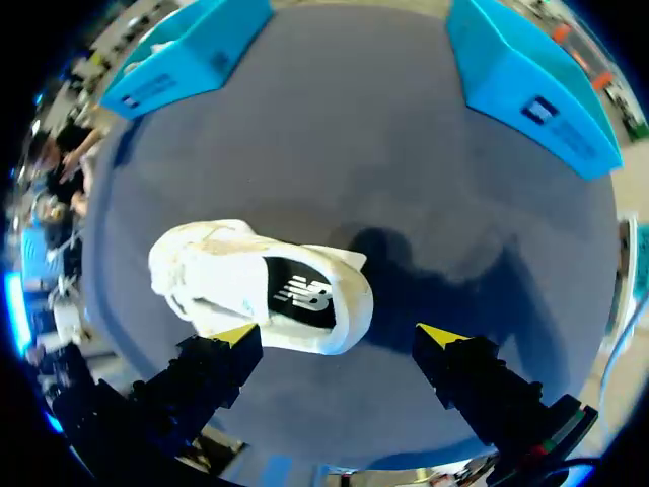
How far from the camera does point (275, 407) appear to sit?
0.246 metres

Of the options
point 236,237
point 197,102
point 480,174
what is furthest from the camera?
point 197,102

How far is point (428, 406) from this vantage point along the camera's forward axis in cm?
22.9

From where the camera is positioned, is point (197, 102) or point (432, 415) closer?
point (432, 415)

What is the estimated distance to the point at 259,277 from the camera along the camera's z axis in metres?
0.155

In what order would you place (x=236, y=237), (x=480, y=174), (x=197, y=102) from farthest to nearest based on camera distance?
(x=197, y=102) → (x=480, y=174) → (x=236, y=237)

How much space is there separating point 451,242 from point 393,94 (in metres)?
0.216

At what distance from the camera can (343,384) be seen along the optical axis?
0.239 metres

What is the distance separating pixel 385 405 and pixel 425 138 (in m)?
0.363

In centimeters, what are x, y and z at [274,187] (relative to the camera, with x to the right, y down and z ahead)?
(-7.8, -7.6, 24.5)

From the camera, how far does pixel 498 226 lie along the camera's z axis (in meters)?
0.224

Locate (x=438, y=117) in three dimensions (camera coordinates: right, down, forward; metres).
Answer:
(0.138, -0.183, 0.230)

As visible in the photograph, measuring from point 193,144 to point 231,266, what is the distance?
10.12 inches

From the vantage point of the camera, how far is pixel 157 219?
0.856ft

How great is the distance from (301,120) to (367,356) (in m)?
0.314

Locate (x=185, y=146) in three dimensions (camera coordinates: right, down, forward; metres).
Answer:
(-0.256, -0.172, 0.257)

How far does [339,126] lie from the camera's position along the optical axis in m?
0.239

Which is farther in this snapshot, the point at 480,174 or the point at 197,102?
the point at 197,102

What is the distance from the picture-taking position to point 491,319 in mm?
225

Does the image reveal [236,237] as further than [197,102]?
No

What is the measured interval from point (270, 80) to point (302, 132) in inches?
5.20

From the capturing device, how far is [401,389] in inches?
9.18

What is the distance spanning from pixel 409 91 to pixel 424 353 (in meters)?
0.317
